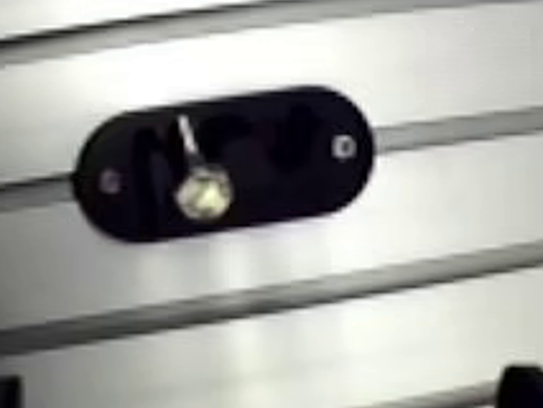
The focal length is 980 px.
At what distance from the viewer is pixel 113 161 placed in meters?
0.326

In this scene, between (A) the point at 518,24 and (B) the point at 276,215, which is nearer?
(B) the point at 276,215

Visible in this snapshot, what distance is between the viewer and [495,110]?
1.189 feet

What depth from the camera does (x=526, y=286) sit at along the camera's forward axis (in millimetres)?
368

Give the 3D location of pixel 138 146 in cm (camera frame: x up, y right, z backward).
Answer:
(1.9, -4.4, -32.7)

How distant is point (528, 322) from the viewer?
368 mm

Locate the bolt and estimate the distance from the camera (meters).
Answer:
[195, 187], 0.290 meters

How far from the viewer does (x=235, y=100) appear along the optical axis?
33.5 centimetres

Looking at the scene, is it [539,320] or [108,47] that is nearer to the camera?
[108,47]

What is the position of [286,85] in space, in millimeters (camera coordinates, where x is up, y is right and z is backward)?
(42, 6, -347)

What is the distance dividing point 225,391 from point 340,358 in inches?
1.72

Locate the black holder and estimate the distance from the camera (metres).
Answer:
[289,156], 0.333 metres

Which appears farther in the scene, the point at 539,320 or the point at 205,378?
the point at 539,320

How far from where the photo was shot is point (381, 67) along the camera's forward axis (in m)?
0.354

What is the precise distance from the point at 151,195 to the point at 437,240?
0.353 ft

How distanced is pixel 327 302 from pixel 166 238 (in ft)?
0.210

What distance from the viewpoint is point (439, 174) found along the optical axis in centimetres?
35.9

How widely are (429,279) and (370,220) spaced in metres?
0.034

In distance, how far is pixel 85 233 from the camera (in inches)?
13.16
